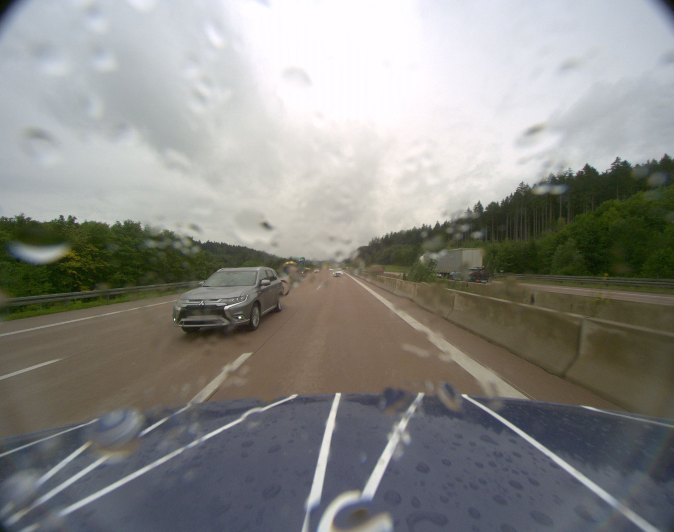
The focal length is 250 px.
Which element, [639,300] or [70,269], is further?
[70,269]

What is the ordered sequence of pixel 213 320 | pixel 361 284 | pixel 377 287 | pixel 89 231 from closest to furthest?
pixel 213 320 → pixel 377 287 → pixel 361 284 → pixel 89 231

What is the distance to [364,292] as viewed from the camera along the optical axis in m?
15.7

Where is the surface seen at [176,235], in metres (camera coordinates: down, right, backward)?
(-7.27, -38.83, -59.94)

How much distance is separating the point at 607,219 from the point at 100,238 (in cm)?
8436

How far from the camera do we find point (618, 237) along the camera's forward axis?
1430 inches

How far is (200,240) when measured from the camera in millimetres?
71046

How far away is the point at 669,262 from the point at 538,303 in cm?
3486

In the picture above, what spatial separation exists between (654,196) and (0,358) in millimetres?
69679

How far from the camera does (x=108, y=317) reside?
962cm

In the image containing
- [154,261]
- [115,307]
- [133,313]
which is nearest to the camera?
[133,313]

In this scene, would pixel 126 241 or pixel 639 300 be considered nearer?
pixel 639 300

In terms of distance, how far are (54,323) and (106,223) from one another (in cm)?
4487

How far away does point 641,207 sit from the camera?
38.0 metres

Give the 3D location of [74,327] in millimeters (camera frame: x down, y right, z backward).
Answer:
(2016, -8617, -8099)

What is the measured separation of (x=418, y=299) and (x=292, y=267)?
125 ft

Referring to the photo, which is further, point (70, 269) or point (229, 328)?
point (70, 269)

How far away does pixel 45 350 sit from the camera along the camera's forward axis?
18.6ft

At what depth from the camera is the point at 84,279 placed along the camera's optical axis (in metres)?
43.1

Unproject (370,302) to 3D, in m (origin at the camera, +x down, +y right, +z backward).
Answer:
(1.69, 1.52, -11.24)

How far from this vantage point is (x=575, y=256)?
130ft

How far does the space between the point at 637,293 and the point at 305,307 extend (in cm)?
2295

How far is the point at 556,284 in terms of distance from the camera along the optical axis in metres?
23.4
